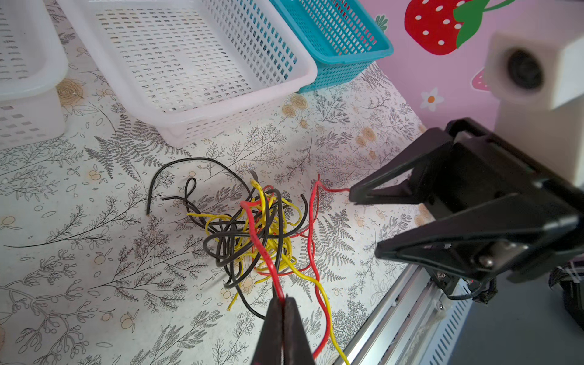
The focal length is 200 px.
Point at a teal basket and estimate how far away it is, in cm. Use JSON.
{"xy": [343, 39], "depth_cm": 51.5}
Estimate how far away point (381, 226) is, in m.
0.39
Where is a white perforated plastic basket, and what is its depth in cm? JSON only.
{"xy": [201, 64], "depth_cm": 36.2}
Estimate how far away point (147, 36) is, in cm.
34.2
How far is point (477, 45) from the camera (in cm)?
50.3
